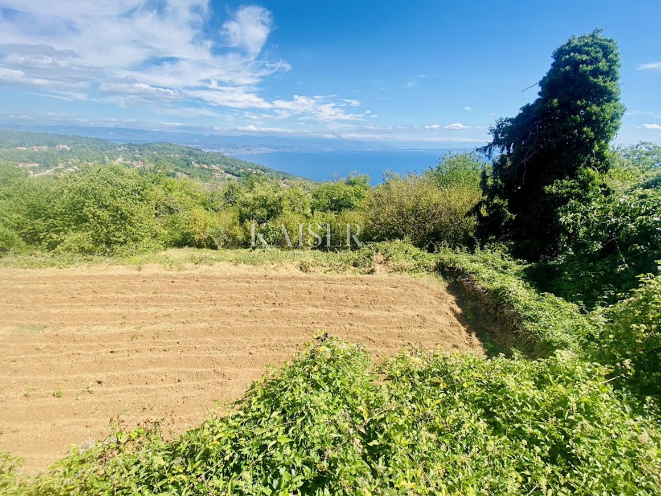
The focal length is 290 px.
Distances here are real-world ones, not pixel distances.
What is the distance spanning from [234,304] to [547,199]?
34.3ft

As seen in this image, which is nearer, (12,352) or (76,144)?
(12,352)

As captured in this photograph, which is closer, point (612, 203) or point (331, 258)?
point (612, 203)

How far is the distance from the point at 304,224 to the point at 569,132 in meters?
11.1

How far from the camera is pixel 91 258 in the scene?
1224 centimetres

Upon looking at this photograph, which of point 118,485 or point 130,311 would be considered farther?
point 130,311

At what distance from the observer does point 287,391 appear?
2.19 m

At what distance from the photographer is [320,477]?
1744mm

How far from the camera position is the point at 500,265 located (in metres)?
9.32

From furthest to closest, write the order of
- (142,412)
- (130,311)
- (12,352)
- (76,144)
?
(76,144), (130,311), (12,352), (142,412)

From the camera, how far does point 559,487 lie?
1826 mm

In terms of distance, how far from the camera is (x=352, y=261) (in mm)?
11846

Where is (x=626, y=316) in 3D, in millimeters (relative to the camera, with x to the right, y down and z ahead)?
(3510, 813, 3398)

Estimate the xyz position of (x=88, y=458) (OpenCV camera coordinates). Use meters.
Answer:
(-1.61, 1.40, 1.91)

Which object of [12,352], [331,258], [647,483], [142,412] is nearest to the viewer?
[647,483]

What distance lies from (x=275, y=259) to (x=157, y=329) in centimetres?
575

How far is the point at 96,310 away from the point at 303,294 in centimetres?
586

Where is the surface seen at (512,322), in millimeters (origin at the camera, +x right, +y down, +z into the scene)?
(4178, 1695, 6586)

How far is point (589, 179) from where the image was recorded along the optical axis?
8.80 m

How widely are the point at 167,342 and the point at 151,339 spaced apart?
1.54 ft

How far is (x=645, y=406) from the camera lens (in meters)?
2.48

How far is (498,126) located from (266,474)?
1264 cm

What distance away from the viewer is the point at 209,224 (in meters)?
16.4
